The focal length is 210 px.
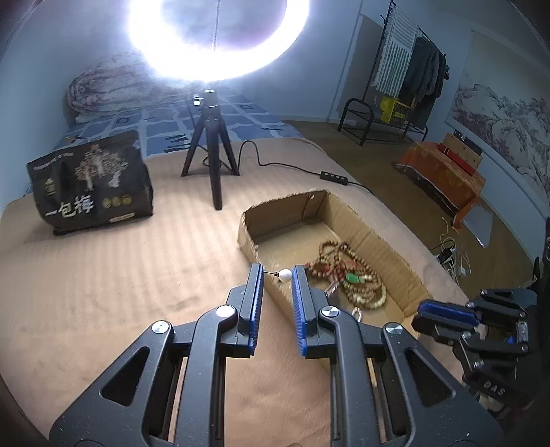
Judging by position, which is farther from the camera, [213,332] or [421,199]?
[421,199]

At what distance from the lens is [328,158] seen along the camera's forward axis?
61.1cm

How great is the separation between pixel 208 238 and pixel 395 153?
6.932ft

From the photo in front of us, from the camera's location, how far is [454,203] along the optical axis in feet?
3.749

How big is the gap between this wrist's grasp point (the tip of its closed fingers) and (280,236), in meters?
0.201

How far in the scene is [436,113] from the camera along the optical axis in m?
2.094

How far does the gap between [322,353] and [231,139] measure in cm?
62.4

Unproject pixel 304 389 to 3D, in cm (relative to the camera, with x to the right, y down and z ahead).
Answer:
(3.2, 19.1, 17.8)

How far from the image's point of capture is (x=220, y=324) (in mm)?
71

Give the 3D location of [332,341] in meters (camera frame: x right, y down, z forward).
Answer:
(0.021, 0.046, 0.067)

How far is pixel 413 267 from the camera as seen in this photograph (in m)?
0.339

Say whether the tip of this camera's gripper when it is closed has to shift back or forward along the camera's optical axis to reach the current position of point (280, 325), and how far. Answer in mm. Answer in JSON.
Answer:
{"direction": "forward", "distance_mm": 102}

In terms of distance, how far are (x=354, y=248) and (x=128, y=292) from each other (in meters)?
0.344

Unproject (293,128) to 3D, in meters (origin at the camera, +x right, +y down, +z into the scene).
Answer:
(0.066, -0.343, 0.762)

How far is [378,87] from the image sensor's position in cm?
148.2

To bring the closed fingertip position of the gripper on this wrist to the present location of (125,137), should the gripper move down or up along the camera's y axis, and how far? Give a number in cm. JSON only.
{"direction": "up", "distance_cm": 14.9}

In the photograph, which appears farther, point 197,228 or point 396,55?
point 396,55

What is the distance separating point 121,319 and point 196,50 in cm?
37.5

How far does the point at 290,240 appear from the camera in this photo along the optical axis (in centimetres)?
32.8

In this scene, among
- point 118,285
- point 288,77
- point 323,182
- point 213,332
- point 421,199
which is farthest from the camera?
point 288,77

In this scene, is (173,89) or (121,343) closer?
(121,343)

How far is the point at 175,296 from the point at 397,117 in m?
2.407

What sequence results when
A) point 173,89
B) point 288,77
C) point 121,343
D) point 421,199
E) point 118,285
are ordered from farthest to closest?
point 288,77
point 421,199
point 173,89
point 118,285
point 121,343

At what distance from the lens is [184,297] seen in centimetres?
23.5

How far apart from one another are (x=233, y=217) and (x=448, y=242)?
1209mm

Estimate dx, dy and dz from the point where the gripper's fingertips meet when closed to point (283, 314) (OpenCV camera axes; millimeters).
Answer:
(9, 85, 113)

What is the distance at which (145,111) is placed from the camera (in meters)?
0.720
